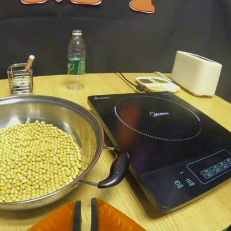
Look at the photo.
the black induction cooktop at column 174, row 148 z-depth:
291mm
camera range to the white toaster at column 196, row 73:
613mm
closest to lens, pixel column 64, row 11 or pixel column 30, row 59:
Pixel column 30, row 59
pixel column 164, row 42 camera range:
847mm
pixel column 87, row 197 camera depth:
232mm
estimated 3D distance, pixel column 164, row 42 to the white toaster at column 196, row 73:
347mm
